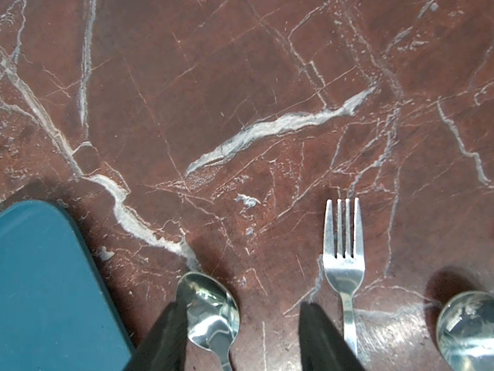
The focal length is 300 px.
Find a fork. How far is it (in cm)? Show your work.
Pixel: (343, 260)
Edges: (325, 276), (363, 276)
Size in pixels = 363 - 325 = 38 px
Real size ≈ 2.2 cm
Depth = focal length · real size / size in pixels = 300 · 2.2 / 38 = 17.4 cm
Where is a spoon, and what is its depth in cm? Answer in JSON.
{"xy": [474, 323], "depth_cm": 15.4}
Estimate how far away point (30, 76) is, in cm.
22.5
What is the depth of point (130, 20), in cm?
21.5
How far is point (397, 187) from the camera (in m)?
0.18
